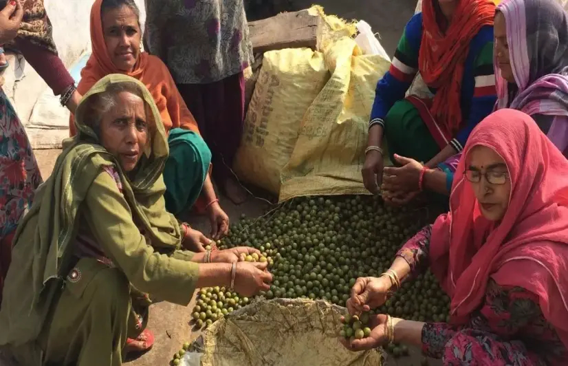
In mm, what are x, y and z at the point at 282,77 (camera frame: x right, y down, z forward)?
(-13, -800, 3818)

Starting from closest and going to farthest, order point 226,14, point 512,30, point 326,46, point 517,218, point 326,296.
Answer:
point 517,218
point 512,30
point 326,296
point 226,14
point 326,46

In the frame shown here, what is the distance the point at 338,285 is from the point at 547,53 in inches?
66.2

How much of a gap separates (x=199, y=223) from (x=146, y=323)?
115 centimetres

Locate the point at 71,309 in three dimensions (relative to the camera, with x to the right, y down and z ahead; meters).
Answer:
(-0.93, 0.56, 2.21)

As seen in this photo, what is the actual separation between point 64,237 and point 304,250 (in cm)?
159

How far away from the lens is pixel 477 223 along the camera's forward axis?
2.22 meters

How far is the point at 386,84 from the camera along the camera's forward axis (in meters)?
3.57

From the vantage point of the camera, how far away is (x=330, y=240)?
130 inches

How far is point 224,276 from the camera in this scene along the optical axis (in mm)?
2291

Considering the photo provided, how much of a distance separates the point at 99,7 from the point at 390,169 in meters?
1.98

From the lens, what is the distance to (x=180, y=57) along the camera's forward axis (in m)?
3.56

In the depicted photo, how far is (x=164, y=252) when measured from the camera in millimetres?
2672

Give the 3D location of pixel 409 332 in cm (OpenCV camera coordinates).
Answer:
(56, 67, 225)

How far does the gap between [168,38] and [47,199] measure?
177cm

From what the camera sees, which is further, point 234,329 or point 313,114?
point 313,114

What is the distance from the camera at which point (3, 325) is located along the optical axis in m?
2.28

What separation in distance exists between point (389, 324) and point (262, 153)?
194cm

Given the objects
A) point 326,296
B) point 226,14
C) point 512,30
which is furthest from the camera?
point 226,14

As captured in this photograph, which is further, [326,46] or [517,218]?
[326,46]

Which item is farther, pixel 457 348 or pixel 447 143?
pixel 447 143

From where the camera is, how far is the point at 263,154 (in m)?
3.88

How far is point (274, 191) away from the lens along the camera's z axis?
3.96 metres
